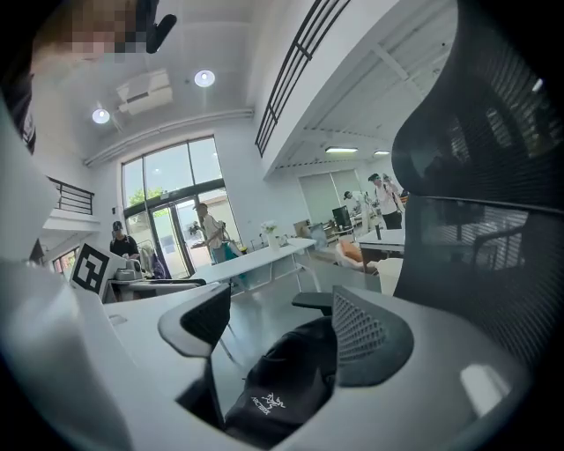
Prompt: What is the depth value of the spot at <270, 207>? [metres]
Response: Around 4.148 metres.

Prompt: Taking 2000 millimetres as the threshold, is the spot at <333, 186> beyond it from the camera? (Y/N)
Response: Y

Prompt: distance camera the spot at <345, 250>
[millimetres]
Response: Approximately 1923 millimetres.

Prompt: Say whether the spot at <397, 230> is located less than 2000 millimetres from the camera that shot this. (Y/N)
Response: Y

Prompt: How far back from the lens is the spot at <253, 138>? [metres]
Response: Maybe 4.064 metres.

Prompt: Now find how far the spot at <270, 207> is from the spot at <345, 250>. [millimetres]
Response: Approximately 2731 millimetres.

